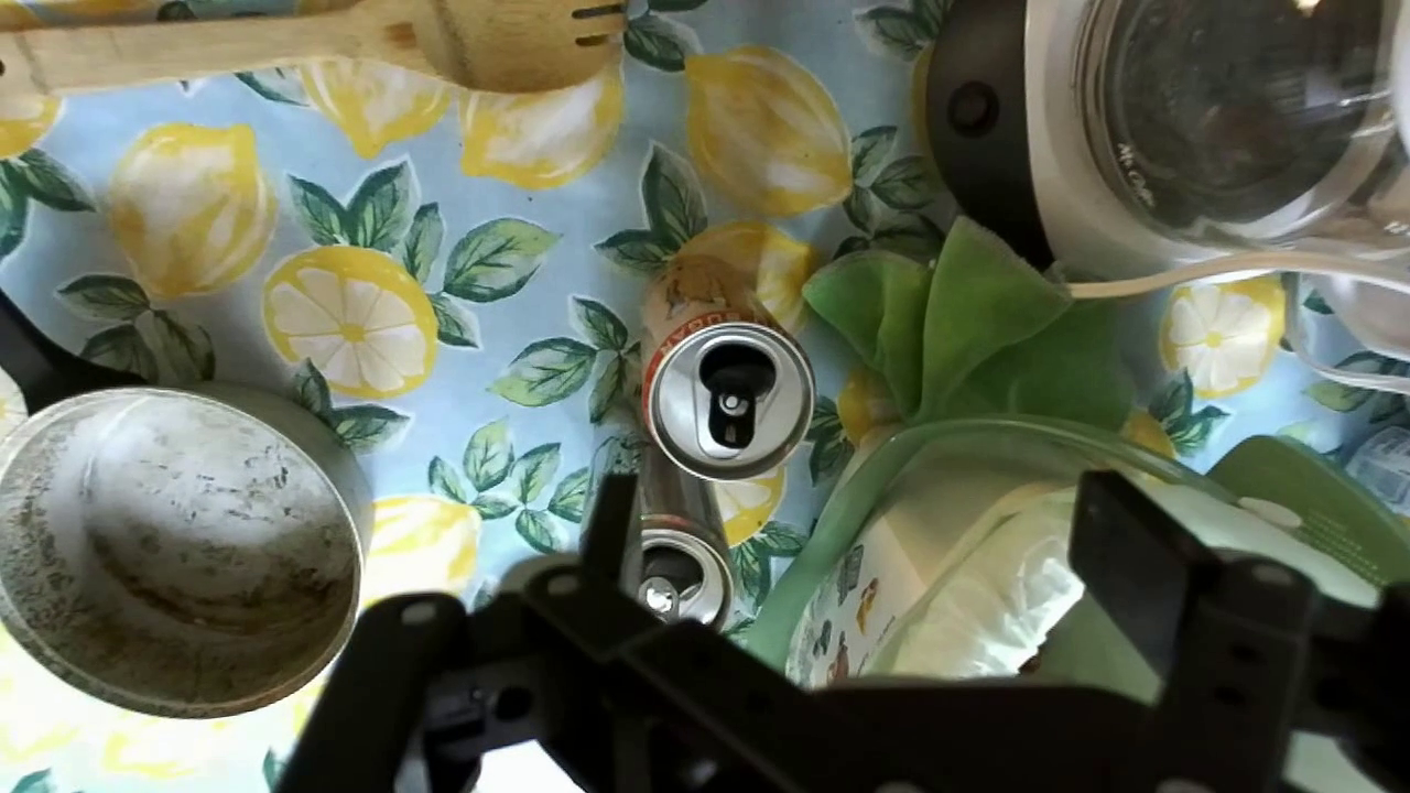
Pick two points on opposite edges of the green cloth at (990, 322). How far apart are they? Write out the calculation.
Actual size ~ 15.6 cm
Opposite edges: (823, 318), (1115, 325)
Size in pixels = sqrt((1115 - 823)**2 + (325 - 318)**2) = 292 px
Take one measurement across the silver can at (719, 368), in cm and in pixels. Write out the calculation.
Actual size ~ 5.2 cm
Opposite edges: (646, 368), (810, 368)
Size in pixels = 810 - 646 = 164 px
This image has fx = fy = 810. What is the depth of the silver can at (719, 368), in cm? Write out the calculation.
Distance = focal length * actual size / size in pixels = 810 * 5.2 / 164 = 25.7 cm
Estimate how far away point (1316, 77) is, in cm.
29.8
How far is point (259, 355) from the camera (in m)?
0.389
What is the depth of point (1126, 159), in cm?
33.9
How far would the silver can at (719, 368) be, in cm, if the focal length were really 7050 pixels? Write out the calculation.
Distance = focal length * actual size / size in pixels = 7050 * 5.2 / 164 = 223.5 cm
